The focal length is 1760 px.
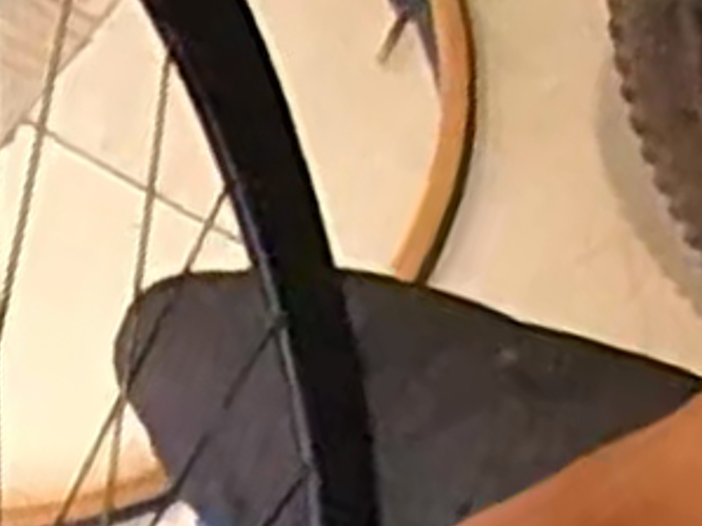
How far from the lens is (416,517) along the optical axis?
0.62 meters

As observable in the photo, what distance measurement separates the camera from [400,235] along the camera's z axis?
1.32m

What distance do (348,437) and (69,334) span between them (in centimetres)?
75.3

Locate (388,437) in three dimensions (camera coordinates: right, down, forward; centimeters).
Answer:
(1.3, 6.2, 62.3)

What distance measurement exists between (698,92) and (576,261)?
28.8 cm

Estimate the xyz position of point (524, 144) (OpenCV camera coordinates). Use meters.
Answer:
(0.125, -0.086, 1.263)

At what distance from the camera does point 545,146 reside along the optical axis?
4.137 feet

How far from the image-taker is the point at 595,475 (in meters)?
0.30

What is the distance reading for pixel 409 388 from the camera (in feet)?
2.07

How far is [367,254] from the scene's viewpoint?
1341 millimetres

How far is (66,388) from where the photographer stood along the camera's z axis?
134.0 cm

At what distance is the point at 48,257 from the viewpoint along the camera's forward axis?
1.33 meters

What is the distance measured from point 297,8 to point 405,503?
33.77 inches

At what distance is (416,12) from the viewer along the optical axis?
1.28 meters

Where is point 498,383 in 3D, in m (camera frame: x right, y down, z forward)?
(0.054, 0.044, 0.636)

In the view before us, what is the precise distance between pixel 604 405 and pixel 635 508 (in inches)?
13.52

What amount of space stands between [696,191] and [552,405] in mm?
450
